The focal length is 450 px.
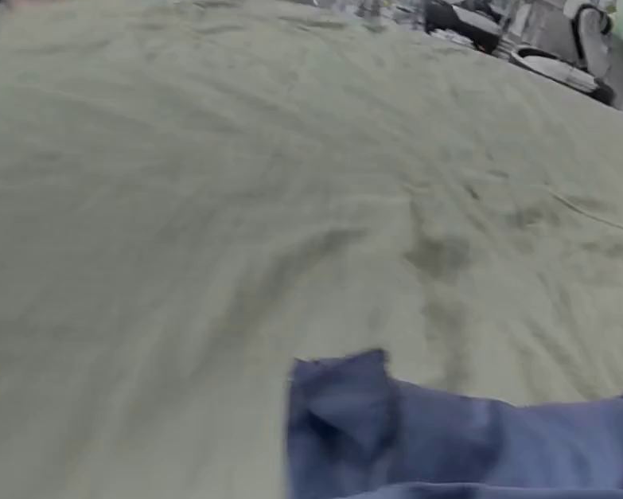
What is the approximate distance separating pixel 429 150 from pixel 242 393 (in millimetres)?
292

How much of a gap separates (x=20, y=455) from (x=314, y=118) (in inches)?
13.27

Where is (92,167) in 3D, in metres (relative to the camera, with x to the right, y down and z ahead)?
(-0.146, -0.059, 0.283)

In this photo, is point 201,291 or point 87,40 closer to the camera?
point 201,291

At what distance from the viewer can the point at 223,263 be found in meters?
0.23

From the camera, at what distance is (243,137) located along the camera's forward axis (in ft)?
1.11

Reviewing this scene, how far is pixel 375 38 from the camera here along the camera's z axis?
754mm

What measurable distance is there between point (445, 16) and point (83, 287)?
13.639 feet

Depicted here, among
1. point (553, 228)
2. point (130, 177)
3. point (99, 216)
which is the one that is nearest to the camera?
point (99, 216)

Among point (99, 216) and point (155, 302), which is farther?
point (99, 216)

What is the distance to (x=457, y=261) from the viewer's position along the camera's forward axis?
26.0 centimetres

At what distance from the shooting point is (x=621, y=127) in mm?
789

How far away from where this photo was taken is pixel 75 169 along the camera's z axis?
0.915 ft

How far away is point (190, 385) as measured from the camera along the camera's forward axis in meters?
0.17

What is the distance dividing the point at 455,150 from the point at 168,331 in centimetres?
31.3

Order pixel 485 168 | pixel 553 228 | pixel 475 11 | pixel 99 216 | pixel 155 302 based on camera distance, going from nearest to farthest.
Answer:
pixel 155 302 < pixel 99 216 < pixel 553 228 < pixel 485 168 < pixel 475 11

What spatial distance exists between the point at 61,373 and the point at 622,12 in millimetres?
4399

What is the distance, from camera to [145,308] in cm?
19.7

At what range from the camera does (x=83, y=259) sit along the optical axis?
216mm

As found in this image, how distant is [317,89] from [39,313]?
35.6 cm

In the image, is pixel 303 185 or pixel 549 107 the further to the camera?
pixel 549 107

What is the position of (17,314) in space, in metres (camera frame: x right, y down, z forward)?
(-0.136, 0.024, 0.181)

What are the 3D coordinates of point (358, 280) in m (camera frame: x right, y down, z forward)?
(0.024, 0.016, 0.231)
